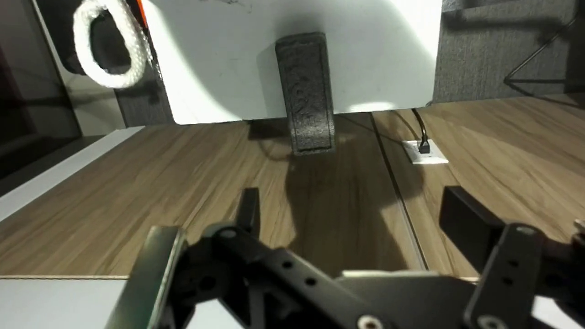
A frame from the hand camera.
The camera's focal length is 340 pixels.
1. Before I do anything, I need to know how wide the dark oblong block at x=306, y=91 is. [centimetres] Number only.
4.8
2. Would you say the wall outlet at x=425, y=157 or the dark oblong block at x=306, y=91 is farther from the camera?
wall outlet
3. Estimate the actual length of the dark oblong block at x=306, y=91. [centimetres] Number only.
12.3
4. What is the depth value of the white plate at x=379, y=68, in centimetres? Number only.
35.0
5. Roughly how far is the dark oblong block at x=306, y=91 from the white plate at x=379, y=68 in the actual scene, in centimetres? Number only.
8.2
